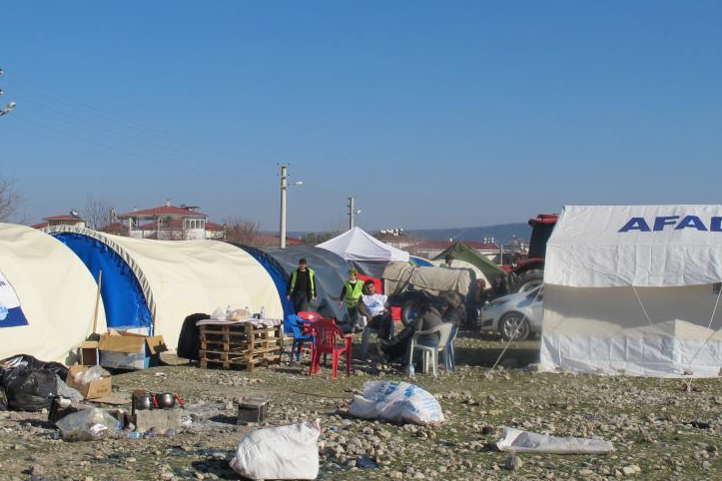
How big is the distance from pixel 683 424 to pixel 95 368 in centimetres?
716

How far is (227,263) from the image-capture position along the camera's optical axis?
771 inches

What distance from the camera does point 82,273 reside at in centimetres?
1523

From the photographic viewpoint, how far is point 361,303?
1733 cm

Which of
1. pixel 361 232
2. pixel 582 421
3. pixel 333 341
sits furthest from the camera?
pixel 361 232

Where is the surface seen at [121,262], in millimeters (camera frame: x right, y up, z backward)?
(-4279, -401, -16203)

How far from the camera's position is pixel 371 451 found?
844 centimetres

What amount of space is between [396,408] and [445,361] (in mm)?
5035

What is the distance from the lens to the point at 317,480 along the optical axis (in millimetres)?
7452

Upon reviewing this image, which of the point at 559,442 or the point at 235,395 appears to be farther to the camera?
the point at 235,395

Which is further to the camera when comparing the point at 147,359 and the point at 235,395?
the point at 147,359

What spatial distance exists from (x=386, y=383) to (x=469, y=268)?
16.5 meters

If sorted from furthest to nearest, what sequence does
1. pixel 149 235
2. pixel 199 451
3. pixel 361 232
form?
pixel 149 235 > pixel 361 232 > pixel 199 451

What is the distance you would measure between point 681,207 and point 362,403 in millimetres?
8345

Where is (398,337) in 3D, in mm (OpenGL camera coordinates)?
(634, -1624, -15077)

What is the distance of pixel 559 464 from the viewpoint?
8.29 metres

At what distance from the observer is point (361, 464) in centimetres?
801

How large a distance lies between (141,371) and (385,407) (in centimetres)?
559

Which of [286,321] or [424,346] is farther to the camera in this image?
[286,321]

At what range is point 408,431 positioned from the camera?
31.4 feet

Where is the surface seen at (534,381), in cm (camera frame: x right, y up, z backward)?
(272, -221, -1413)

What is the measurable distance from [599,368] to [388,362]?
354cm

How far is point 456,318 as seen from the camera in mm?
14948
